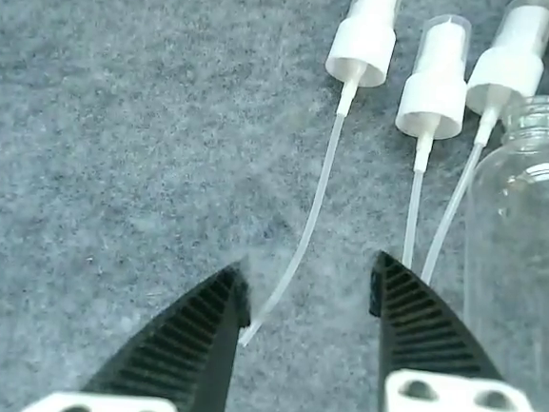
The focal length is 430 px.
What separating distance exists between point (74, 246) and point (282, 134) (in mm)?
92

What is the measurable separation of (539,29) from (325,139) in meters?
0.084

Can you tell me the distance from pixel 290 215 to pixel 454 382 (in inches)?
3.68

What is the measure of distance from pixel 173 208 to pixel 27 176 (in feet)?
0.203

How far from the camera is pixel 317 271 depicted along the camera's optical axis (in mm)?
160

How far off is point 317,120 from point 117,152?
0.081m

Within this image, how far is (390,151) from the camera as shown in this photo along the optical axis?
0.165m

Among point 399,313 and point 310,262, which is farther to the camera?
point 310,262

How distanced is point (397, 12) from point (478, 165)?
0.064m

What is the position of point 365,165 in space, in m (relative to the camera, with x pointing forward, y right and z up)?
(0.165, 0.035, 0.016)

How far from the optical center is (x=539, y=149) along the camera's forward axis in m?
0.138

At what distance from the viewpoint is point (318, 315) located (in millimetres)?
157

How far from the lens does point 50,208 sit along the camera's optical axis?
0.171m

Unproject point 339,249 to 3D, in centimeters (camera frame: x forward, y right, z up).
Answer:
(16.0, 2.4, -1.6)

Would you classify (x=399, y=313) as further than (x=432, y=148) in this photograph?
No

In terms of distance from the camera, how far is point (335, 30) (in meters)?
0.174

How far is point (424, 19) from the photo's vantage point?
17.2cm

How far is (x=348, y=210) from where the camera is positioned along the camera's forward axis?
162 millimetres

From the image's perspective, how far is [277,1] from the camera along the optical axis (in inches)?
6.99

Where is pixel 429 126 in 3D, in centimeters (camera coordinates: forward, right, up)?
(15.2, 5.5, 2.8)

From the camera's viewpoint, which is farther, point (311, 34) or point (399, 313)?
point (311, 34)
